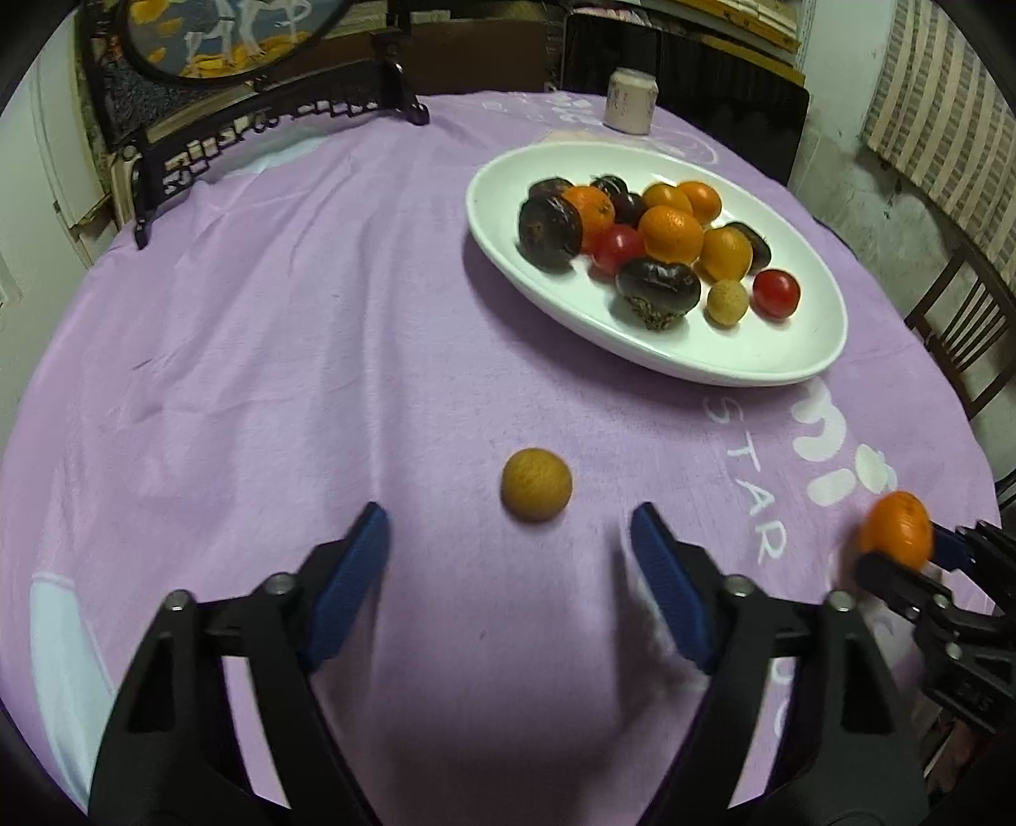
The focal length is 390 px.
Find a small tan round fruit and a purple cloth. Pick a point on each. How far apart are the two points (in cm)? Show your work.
Small tan round fruit: at (537, 485), depth ≈ 12.7 cm
Purple cloth: at (254, 356), depth ≈ 16.7 cm
Difference in the image plane ≈ 14.7 cm
Depth difference = 16.7 - 12.7 = 4.0 cm
Distance = √(difference in the image plane² + depth difference²) = √(14.7² + 4.0²) = 15.2 cm
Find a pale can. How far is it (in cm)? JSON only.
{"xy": [629, 100], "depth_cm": 36.7}
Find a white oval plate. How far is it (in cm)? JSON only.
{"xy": [731, 356], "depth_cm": 18.1}
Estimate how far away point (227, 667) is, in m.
0.090
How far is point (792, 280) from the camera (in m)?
0.181
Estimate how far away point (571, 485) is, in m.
0.132
